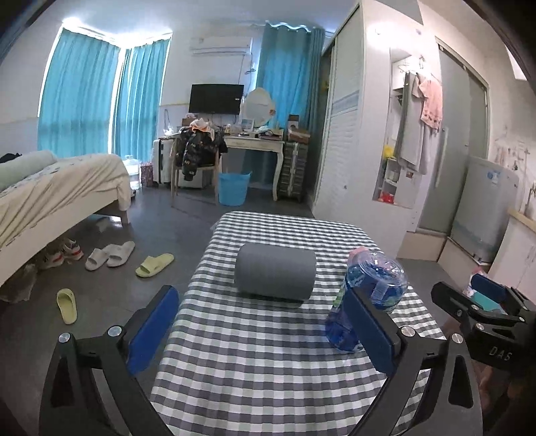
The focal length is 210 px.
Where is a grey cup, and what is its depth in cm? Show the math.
Location: (274, 270)
Endpoints: (235, 268), (315, 278)
Span in the image = √((315 - 235)² + (278 - 268)²) = 81 px
Real span ≈ 10.1 cm
Distance from the camera = focal length · real span / span in the image = 210 · 10.1 / 81 = 26.2 cm
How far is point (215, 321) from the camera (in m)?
0.23
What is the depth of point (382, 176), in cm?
116.3
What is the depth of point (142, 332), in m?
0.07
